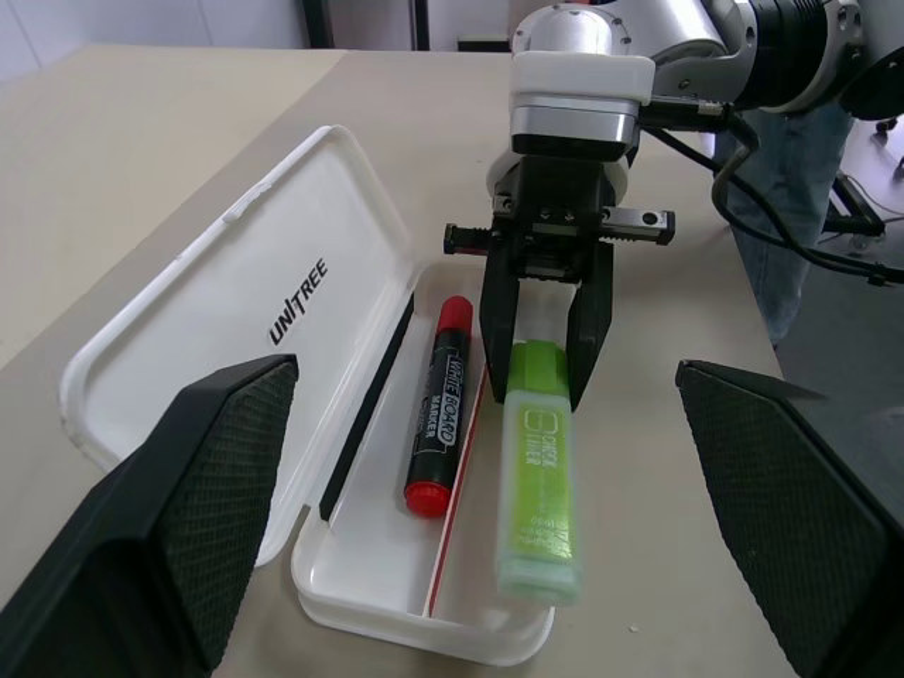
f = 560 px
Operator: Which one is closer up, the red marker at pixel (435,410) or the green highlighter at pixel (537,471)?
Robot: green highlighter
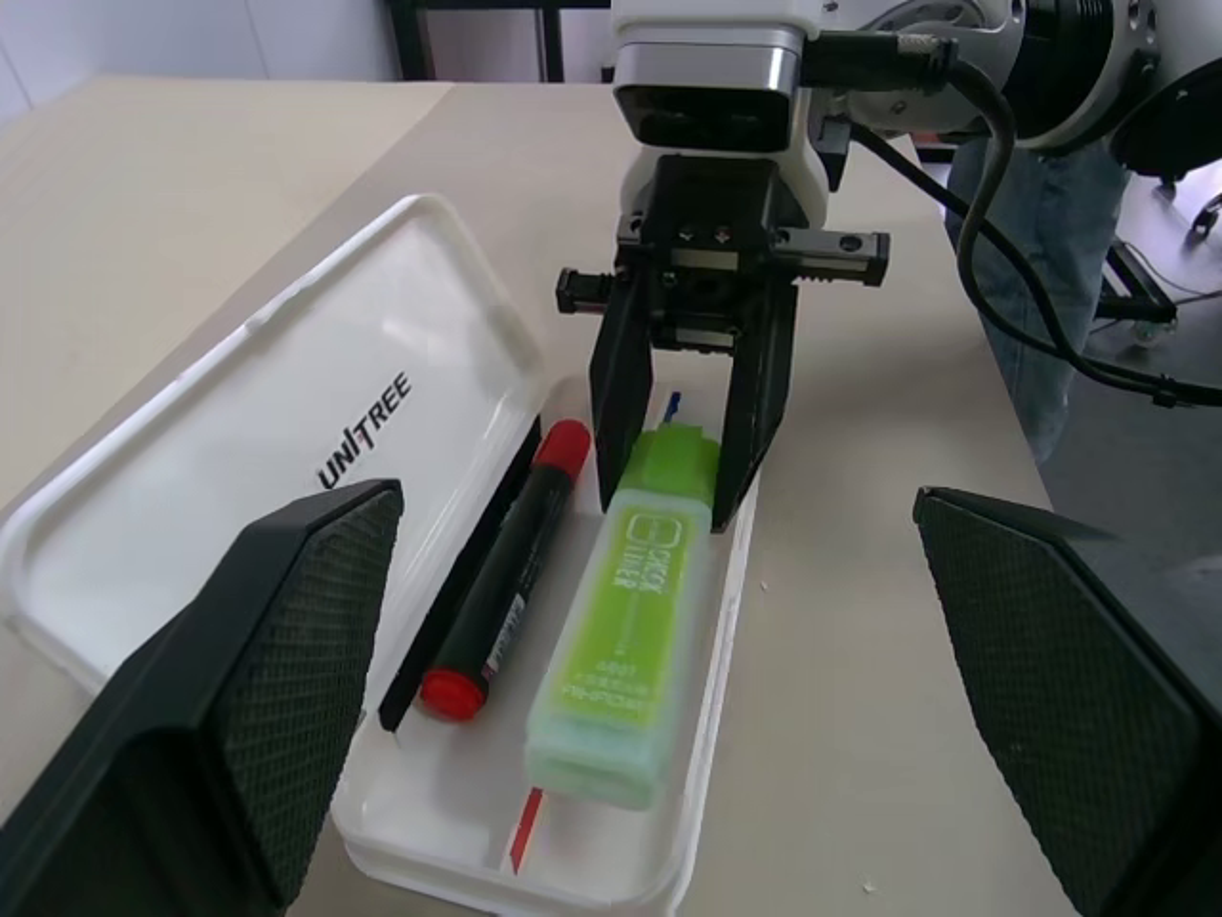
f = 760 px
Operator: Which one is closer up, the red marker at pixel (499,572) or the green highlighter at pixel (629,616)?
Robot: green highlighter
